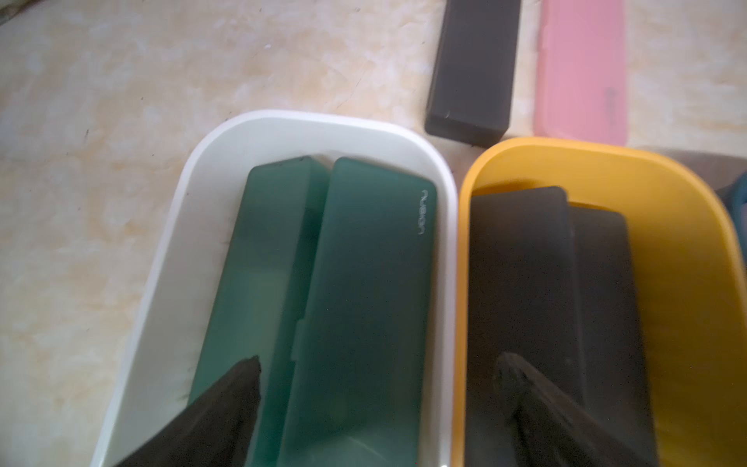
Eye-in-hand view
- In this view, are the fingertips located to the left of the green case seen at (x=359, y=346)?
(A) Yes (B) No
- B
- In the image, to move the pink case seen at (x=582, y=99) to the green case seen at (x=359, y=346), is the direction down or up?
(A) up (B) down
- B
- pick one, left or right: which side of the green case seen at (x=359, y=346) is the pink case seen at (x=582, y=99) on in the picture?
(A) left (B) right
- B
- With the camera as the reference point, is the green case seen at (x=359, y=346) farther or closer than the pink case seen at (x=582, y=99)?
(A) closer (B) farther
- A
